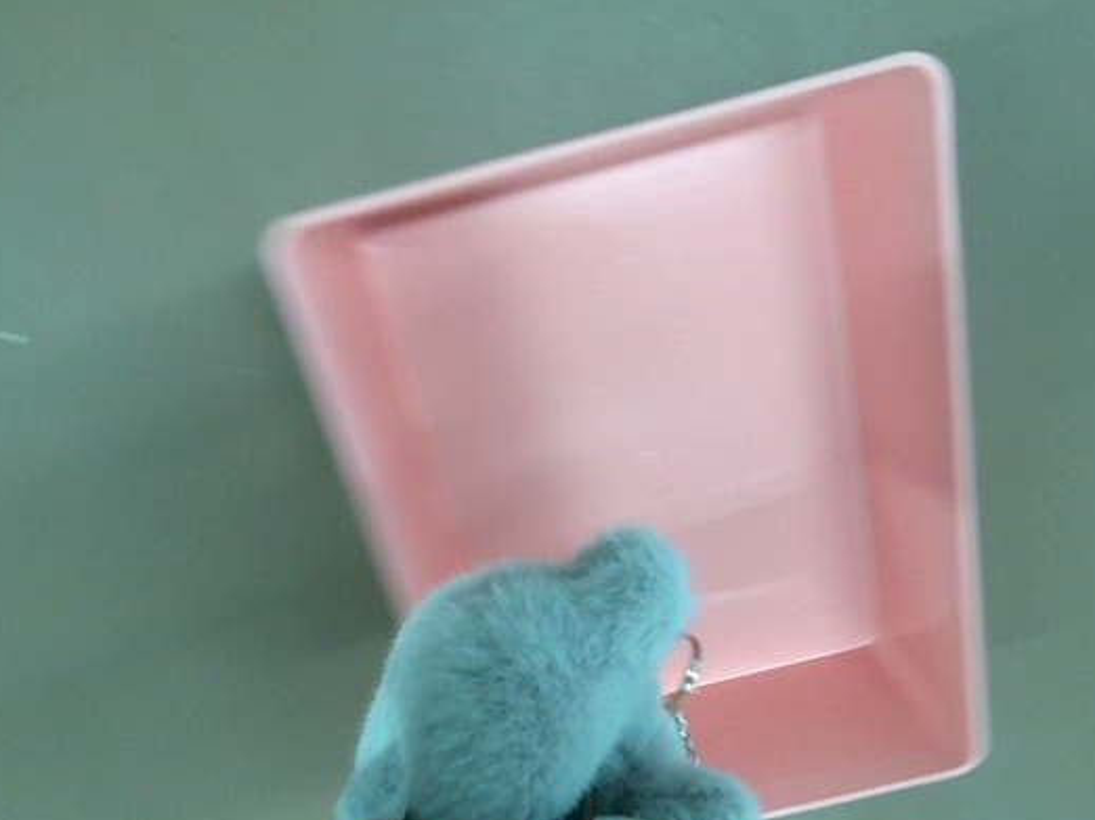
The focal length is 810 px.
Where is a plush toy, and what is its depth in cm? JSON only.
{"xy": [517, 707], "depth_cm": 12.6}
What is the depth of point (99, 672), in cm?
45.3
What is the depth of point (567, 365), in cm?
40.1
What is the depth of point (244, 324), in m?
0.384
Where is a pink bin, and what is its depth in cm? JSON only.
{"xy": [678, 324], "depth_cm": 39.6}
